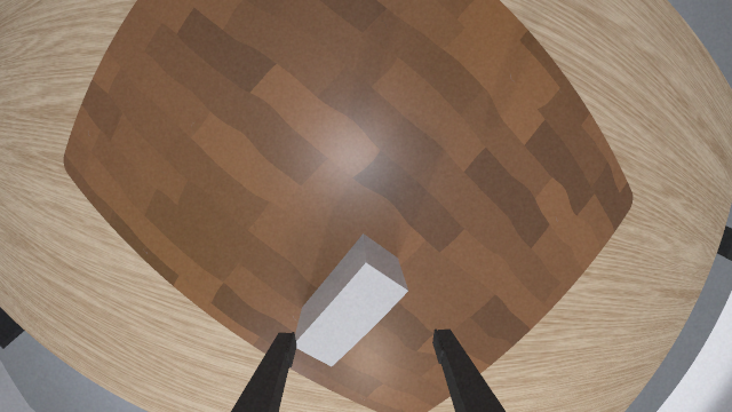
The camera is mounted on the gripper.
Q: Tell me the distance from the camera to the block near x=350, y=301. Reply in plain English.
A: Depth: 6.1 inches.
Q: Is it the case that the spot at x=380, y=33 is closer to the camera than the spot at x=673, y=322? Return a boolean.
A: true
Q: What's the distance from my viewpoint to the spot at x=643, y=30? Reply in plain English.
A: Close to 5.9 inches.
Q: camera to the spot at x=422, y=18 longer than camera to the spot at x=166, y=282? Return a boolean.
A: false
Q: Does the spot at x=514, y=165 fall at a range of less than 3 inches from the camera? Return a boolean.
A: false
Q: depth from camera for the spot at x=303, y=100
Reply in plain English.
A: I'd estimate 6.5 inches.
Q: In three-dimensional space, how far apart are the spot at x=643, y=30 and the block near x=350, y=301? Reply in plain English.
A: It's about 13.7 inches.
